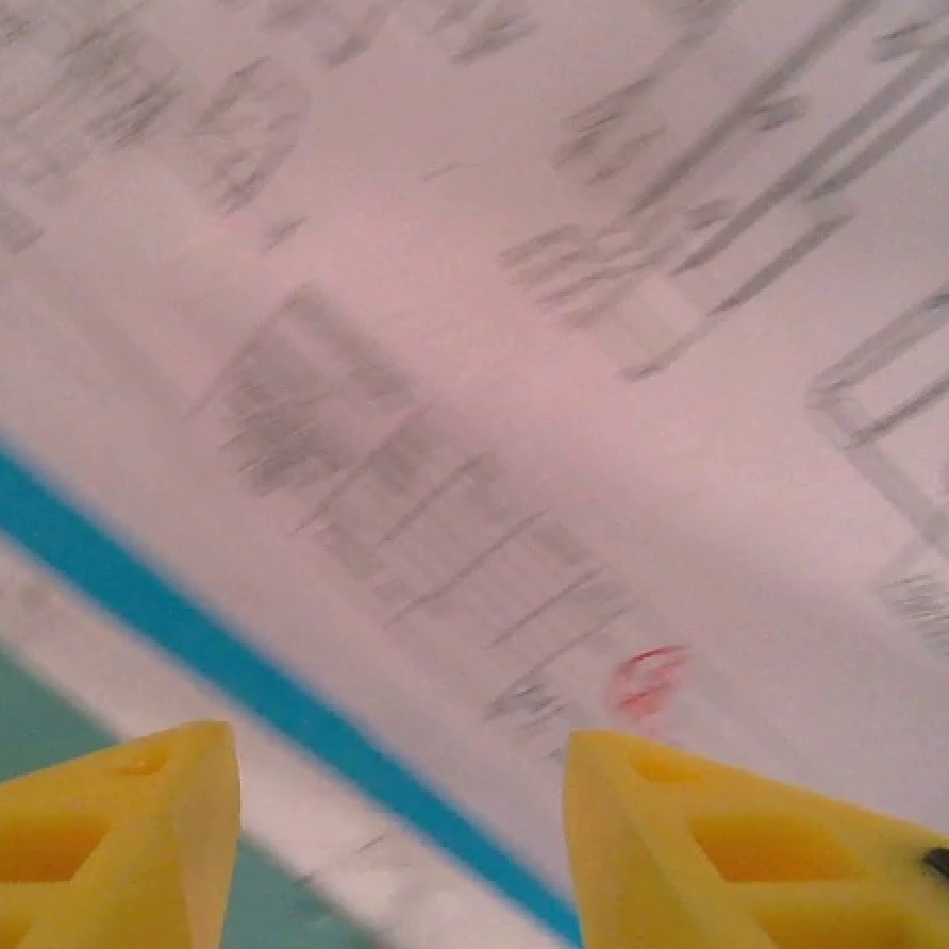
Q1. Are both of these false from the camera's view: 'the blue strip located at (39, 545) is left of the gripper' and 'the gripper is right of the blue strip located at (39, 545)'?
A1. no

Q2. Hit the blue strip located at (39, 545) from its left side, as seen in the image: would it move toward the picture's middle?
A2. yes

